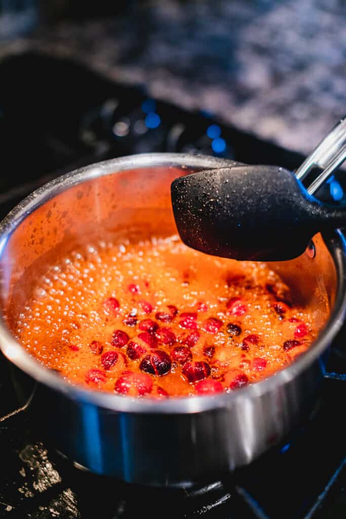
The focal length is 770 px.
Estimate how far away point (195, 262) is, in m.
0.475
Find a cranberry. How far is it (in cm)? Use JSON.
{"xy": [133, 384], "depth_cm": 37.7}
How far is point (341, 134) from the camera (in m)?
0.387
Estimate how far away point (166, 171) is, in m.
0.446
